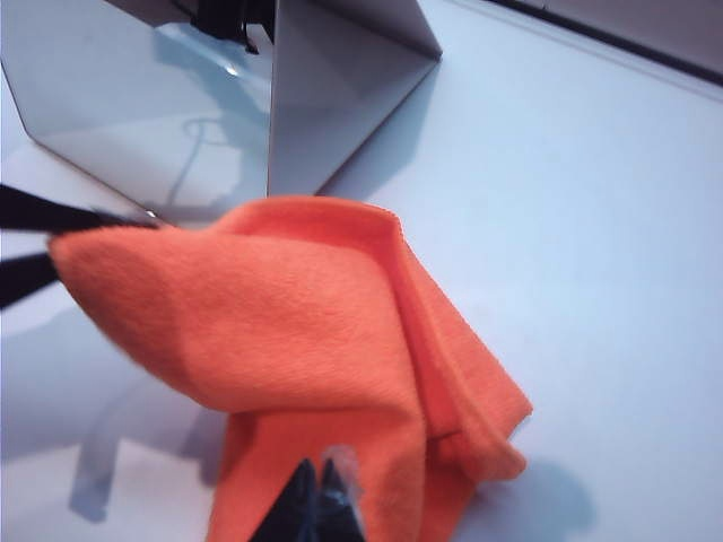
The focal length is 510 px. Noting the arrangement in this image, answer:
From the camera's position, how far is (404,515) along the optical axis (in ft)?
0.678

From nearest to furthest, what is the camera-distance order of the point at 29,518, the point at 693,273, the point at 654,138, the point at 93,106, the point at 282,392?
the point at 282,392 < the point at 29,518 < the point at 93,106 < the point at 693,273 < the point at 654,138

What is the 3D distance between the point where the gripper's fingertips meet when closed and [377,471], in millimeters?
117

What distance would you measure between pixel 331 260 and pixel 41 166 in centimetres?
23.7

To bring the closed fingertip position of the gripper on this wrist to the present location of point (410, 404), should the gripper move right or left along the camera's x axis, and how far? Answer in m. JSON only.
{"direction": "right", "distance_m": 0.026}

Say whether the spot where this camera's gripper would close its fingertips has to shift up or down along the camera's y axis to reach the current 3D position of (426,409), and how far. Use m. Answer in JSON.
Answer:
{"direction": "down", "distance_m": 0.023}

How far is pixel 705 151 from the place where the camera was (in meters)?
0.355

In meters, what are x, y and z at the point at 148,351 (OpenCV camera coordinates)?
(-0.079, 0.030, 0.187)

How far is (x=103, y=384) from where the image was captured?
276 mm

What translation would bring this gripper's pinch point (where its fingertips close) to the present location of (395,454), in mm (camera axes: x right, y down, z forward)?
(20, 36, 107)

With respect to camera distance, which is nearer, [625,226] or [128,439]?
[128,439]

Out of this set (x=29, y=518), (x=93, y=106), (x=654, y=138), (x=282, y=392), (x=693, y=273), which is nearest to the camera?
(x=282, y=392)

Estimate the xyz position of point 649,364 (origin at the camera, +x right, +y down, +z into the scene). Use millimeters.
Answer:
(158, 53, 290)

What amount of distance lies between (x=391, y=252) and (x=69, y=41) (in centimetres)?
18.7

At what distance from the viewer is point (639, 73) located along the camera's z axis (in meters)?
0.383

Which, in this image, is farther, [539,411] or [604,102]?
[604,102]

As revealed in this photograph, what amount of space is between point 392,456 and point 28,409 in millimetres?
199

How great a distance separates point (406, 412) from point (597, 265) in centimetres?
17.8

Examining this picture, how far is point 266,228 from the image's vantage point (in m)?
0.220

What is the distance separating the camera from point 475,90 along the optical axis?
373 mm

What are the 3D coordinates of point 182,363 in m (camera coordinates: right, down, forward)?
(-0.068, 0.034, 0.188)

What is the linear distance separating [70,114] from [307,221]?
17.4 centimetres

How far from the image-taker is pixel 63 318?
0.956 feet

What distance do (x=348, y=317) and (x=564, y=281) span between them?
0.540ft

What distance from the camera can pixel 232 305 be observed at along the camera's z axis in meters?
0.190

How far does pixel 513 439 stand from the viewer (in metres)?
0.270

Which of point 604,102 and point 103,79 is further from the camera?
point 604,102
